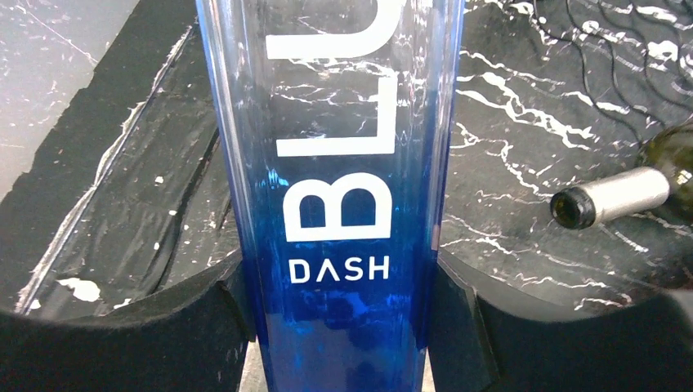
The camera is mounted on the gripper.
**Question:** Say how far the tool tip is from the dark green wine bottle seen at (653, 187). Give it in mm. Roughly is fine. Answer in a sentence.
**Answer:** The distance separating the dark green wine bottle seen at (653, 187) from the fingertips is 222 millimetres.

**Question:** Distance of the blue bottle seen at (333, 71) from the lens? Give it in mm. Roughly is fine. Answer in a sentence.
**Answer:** The range from the camera to the blue bottle seen at (333, 71) is 81 millimetres.

